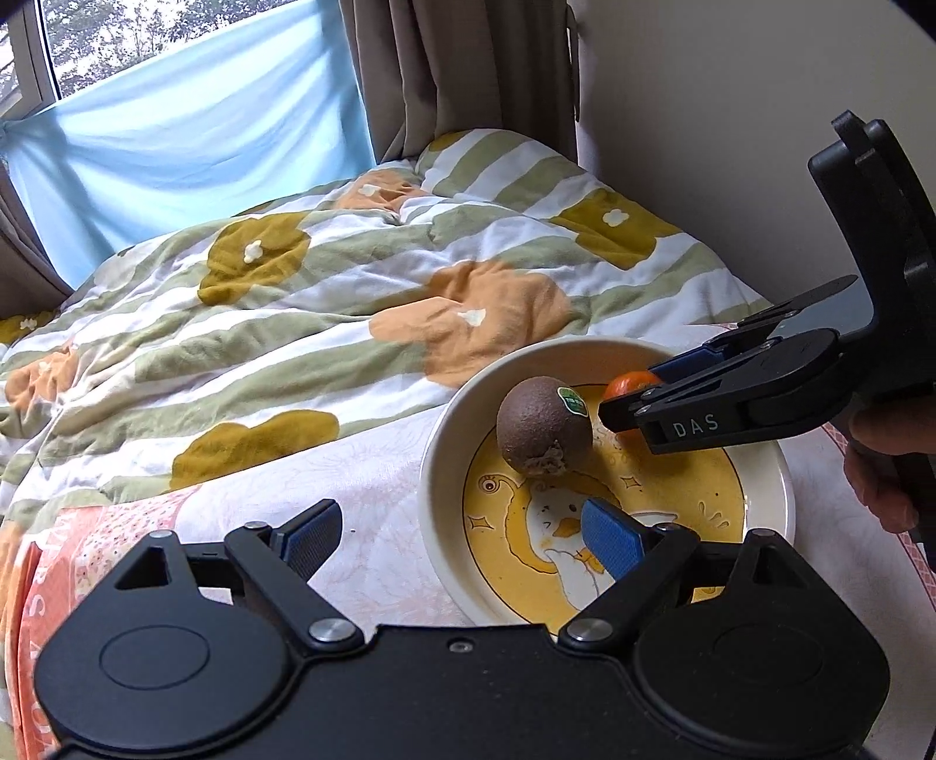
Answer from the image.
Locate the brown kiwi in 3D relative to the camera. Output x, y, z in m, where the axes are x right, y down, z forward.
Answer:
[0.039, 0.010, 0.210]
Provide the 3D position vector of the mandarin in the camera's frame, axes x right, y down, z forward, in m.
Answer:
[0.091, -0.012, 0.223]
